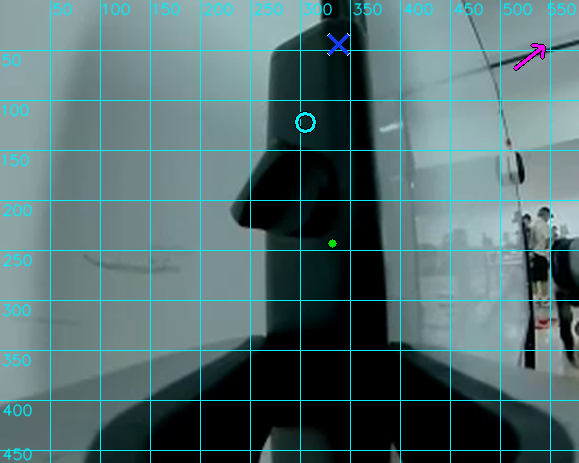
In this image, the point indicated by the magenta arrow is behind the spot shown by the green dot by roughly 128 centimetres.
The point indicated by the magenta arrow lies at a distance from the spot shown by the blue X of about 227 centimetres.
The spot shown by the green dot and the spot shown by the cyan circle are 4 centimetres apart.
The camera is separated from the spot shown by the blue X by 9 centimetres.
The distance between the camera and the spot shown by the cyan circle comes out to 10 centimetres.
